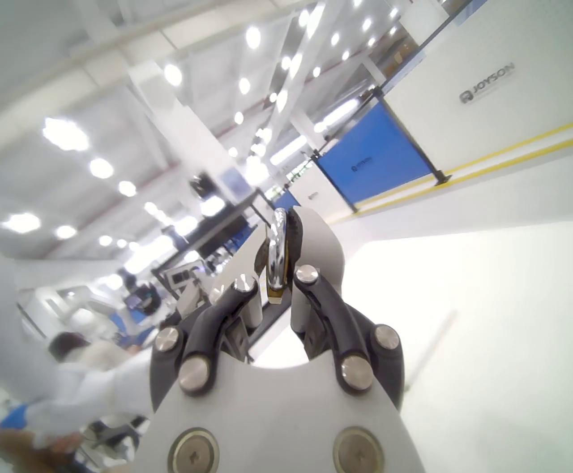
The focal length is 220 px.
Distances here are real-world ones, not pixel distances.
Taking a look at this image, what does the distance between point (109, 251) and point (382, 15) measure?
9292mm

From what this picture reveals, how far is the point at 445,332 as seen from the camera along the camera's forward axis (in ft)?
1.021

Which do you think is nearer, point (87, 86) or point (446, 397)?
point (446, 397)

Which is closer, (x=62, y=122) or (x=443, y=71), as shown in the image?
(x=443, y=71)

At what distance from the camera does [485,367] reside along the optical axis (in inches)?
9.34

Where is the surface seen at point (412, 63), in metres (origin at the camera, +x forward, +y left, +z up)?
(1.722, -1.128, 1.411)

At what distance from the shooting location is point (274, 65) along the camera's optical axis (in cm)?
439.6

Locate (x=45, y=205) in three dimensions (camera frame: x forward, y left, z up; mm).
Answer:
(3632, 4226, 427)

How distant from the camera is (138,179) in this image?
478.2 cm

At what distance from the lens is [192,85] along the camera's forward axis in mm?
3600

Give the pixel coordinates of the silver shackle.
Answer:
(278,251)

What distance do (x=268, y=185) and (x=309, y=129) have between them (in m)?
2.005

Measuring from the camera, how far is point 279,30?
3755mm

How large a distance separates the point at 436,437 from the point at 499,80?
7.206 feet

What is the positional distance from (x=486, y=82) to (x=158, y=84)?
3.287m

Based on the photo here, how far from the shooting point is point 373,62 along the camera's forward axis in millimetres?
5817

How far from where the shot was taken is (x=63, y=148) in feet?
9.750

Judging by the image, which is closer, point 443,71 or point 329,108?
point 443,71
